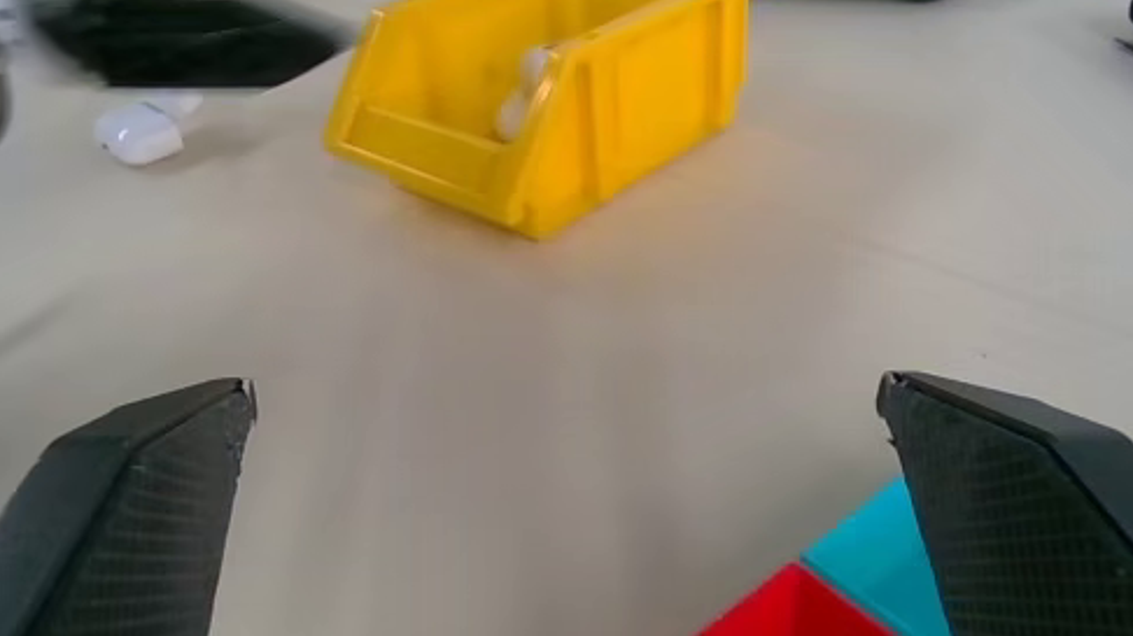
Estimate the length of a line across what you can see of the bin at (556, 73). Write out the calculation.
Actual span ≈ 17.4 cm
Edges: (369, 25), (730, 119)
Span in the image = sqrt((730 - 369)^2 + (119 - 25)^2) = 373 px
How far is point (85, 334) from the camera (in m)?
0.36
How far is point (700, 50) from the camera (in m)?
0.41
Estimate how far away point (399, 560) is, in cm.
25.4
